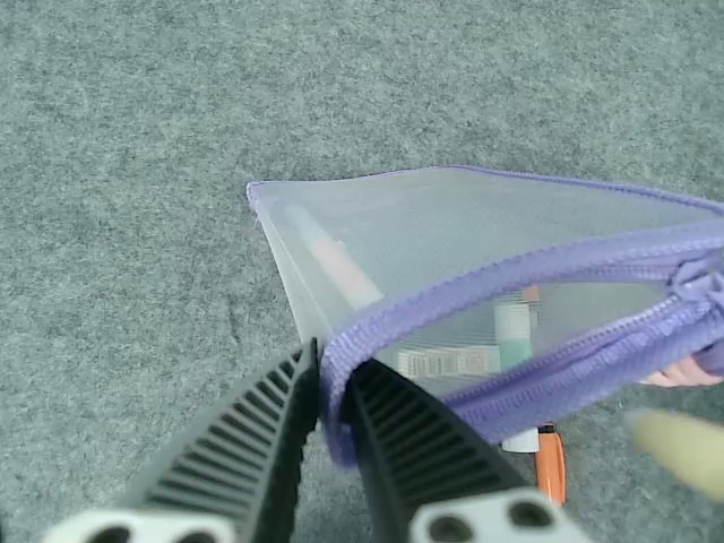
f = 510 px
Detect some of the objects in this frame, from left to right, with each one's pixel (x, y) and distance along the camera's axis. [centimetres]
white eraser: [483, 360], 28.5 cm
white glue stick: [511, 320], 29.3 cm
white eraser: [527, 440], 27.9 cm
orange marker: [550, 458], 28.4 cm

